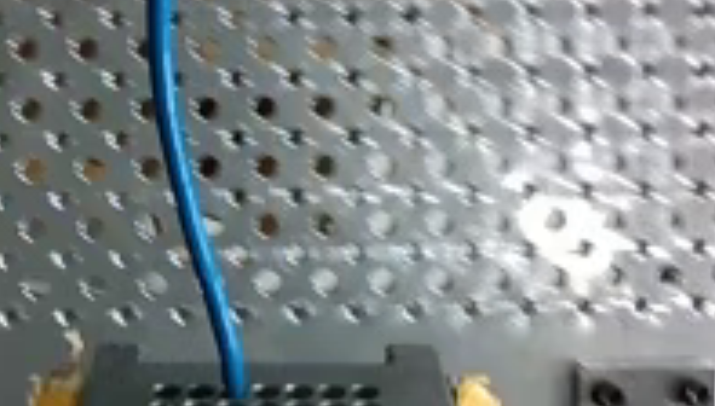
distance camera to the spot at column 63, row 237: 36 centimetres
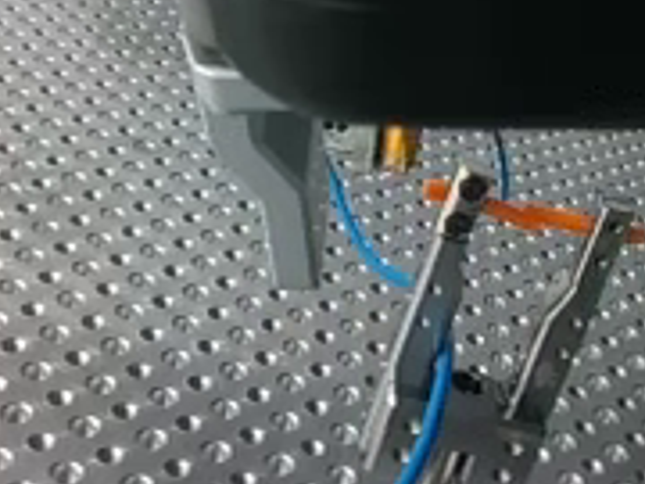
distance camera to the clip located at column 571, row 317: 18 centimetres
